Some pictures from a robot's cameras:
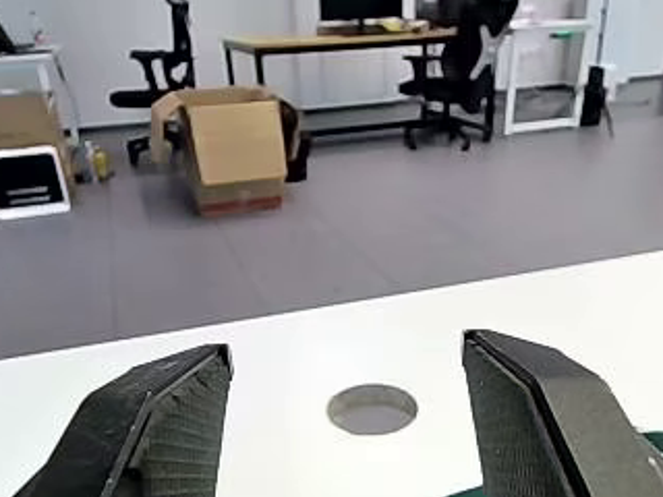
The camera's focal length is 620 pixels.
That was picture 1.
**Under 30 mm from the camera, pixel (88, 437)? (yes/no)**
no

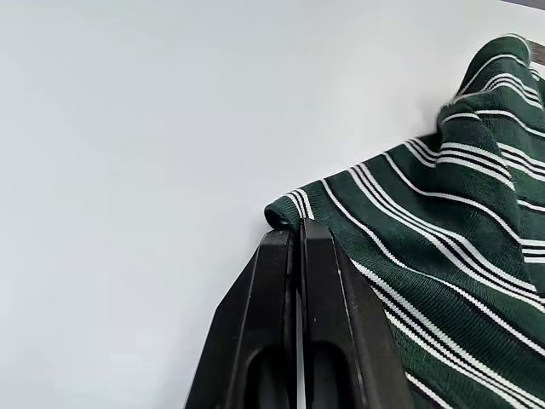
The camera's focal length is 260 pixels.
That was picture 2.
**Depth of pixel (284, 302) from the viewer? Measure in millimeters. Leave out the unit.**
60

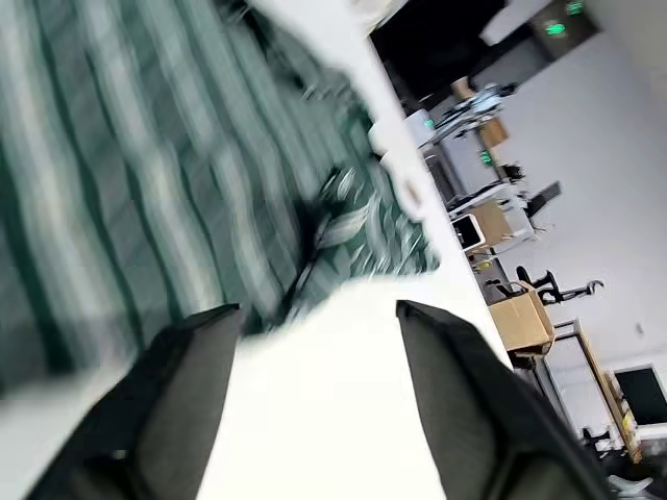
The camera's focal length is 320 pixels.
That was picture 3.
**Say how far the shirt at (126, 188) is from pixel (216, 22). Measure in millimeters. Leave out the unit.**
183

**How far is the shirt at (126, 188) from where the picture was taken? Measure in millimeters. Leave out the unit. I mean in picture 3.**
132

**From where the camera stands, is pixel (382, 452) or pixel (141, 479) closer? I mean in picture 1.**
pixel (141, 479)

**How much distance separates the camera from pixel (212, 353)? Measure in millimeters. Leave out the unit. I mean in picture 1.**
90

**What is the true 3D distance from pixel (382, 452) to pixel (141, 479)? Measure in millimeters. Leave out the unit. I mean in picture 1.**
293

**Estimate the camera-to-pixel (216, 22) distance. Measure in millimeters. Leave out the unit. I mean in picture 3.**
235

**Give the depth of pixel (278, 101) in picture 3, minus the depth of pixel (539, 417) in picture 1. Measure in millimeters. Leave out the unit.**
196

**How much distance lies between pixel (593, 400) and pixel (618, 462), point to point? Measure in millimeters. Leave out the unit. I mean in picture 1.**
9

